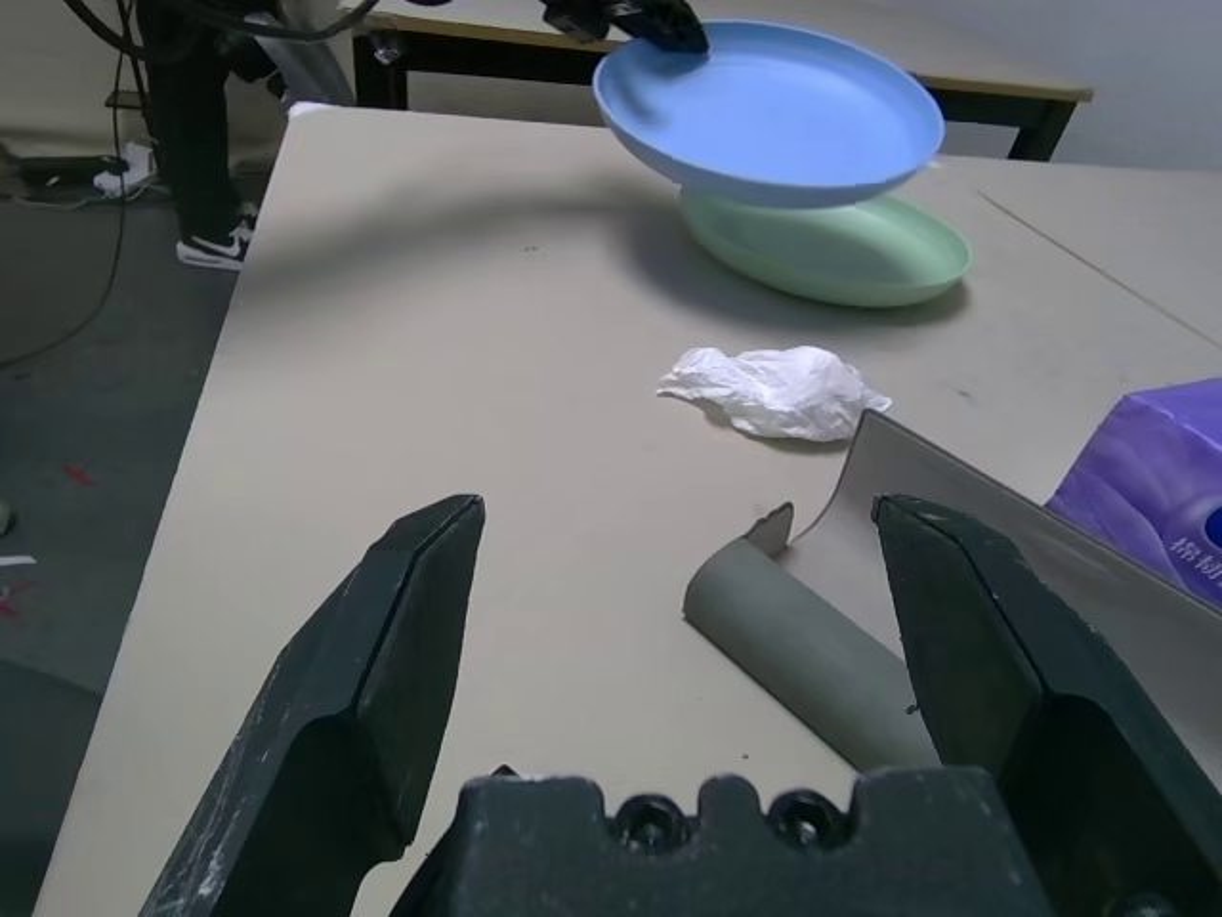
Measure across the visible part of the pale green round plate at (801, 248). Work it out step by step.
Physical size ≈ 17.4 cm
Edge pixels: (704, 246), (971, 254)
Size in the image = √((971 − 704)² + (254 − 246)²) = 267 px
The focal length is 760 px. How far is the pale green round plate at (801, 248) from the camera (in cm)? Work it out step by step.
Distance = focal length × physical size / size in the image = 760 × 17.4 / 267 = 49.5 cm
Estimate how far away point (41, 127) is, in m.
2.148
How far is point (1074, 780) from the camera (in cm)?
7.6
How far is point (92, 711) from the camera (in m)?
0.373
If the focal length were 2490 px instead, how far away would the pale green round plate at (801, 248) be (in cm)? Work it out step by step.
Distance = focal length × physical size / size in the image = 2490 × 17.4 / 267 = 162.3 cm
